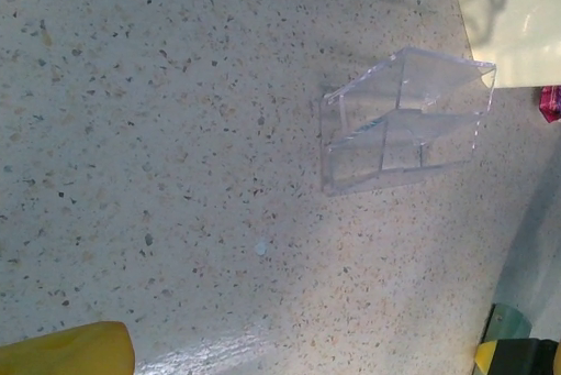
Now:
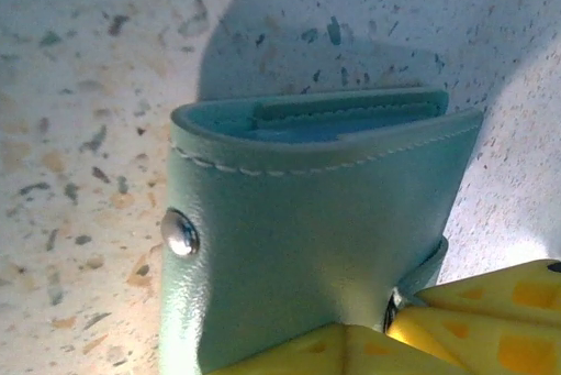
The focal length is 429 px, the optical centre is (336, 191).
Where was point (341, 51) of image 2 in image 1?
[348, 273]
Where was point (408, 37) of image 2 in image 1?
[368, 259]
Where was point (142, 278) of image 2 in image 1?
[313, 344]
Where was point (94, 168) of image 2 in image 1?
[302, 319]
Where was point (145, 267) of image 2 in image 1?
[313, 341]
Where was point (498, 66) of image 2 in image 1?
[414, 244]
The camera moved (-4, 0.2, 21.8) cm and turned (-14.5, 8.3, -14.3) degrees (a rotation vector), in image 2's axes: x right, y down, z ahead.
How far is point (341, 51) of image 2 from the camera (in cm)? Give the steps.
In image 1: (348, 273)
Lens distortion: small
Without the rotation = (348, 273) rotated by (14.5, -8.3, 14.3) degrees = (279, 157)
Shift in y = 157 - 51 = 106 px
Pixels from centre = 157 - 191 = -34 px
Depth = (focal length · move down - pixels from centre · move ahead) / shift = (429 · 0.2 - (-34) · 21.8) / 106 = (85.8 - (-741.2)) / 106 = 827 / 106 = 7.8 cm
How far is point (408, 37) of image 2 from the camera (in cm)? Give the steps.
In image 1: (368, 259)
Lens distortion: small
Without the rotation = (368, 259) rotated by (14.5, -8.3, 14.3) degrees = (302, 149)
Shift in y = 149 - 37 = 112 px
Pixels from centre = 149 - 191 = -42 px
Depth = (focal length · move down - pixels from centre · move ahead) / shift = (429 · 0.2 - (-42) · 21.8) / 112 = (85.8 - (-915.6)) / 112 = 1001.4 / 112 = 8.9 cm
